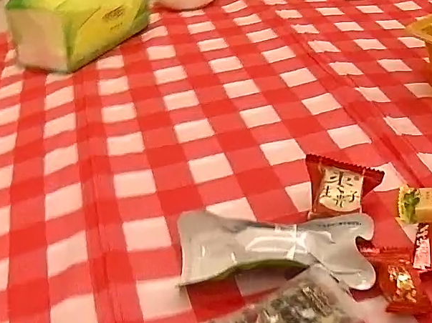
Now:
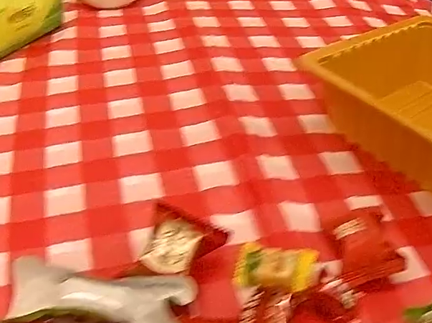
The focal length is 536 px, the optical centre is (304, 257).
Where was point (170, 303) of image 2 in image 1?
[356, 239]
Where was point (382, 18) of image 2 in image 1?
out of view
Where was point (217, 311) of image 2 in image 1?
[393, 244]
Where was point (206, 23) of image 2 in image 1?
[289, 14]
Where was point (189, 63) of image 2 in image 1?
[288, 47]
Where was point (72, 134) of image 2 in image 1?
[196, 113]
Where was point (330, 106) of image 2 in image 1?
out of view
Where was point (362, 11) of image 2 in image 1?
out of view
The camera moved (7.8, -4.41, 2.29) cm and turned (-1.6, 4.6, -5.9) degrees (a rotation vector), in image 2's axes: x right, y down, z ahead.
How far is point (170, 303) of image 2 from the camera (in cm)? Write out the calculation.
Match in image 1: (356, 239)
Lens distortion: small
With the camera's turn undone = (356, 239) rotated by (1.6, -4.6, 5.9) degrees = (315, 227)
Disparity in x = 315 − 170 = 145 px
Pixels from centre = 315 − 304 = 11 px
Depth = (focal length × move right − pixels from centre × move ahead) / disparity = (536 × 7.8 − 11 × 2.29) / 145 = (4180.8 − 25.19) / 145 = 4155.61 / 145 = 28.7 cm
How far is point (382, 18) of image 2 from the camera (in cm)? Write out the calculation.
Match in image 1: out of view, so can't triangulate
Estimated depth ≈ 66.3 cm
